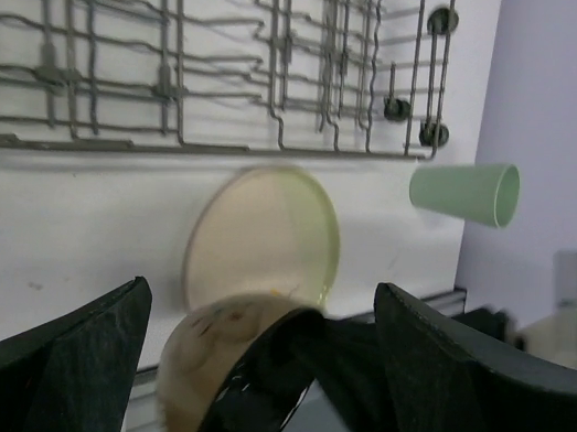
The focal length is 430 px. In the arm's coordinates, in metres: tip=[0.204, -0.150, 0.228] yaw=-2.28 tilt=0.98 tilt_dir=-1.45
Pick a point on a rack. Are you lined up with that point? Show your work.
Rack: pixel (337, 68)
Spot straight below the gripper: (47, 212)
Error right in the image ≈ 0.304 m
Error up in the image ≈ 0.130 m
Image right, in the arm's axes = (cos(yaw), sin(yaw)) = (cos(-2.28), sin(-2.28)) = (-0.651, -0.759)
Image up, in the arm's axes = (-sin(yaw), cos(yaw)) = (0.759, -0.651)
Move = error right · image right + error up · image up = 0.304 · (-0.651, -0.759) + 0.130 · (0.759, -0.651) = (-0.099, -0.315) m
New position = tip + move = (0.204, -0.150) + (-0.099, -0.315) = (0.105, -0.465) m
Length of the move = √((-0.099)² + (-0.315)²) = 0.330 m
Lined up (within 0.02 m)? 0.330 ≥ 0.02, so no
